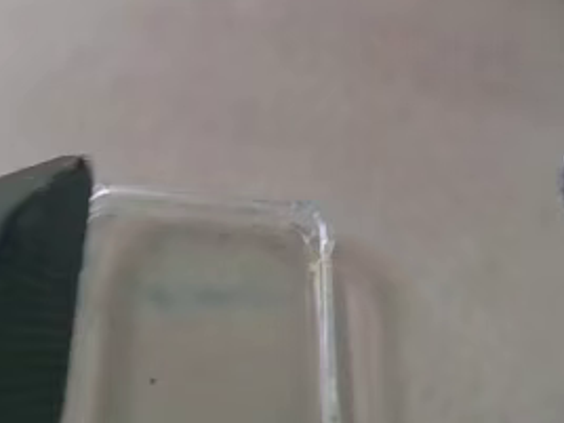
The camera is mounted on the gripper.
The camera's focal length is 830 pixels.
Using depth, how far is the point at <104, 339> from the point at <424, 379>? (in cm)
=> 7.1 centimeters
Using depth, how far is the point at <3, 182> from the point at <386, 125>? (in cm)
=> 15.8 centimeters
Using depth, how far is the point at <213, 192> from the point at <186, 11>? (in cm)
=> 6.9 centimeters
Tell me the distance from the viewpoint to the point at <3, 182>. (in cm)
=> 8.6 centimeters
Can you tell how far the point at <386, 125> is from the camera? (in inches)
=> 9.1 inches
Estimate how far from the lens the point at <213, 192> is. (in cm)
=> 20.8 centimeters
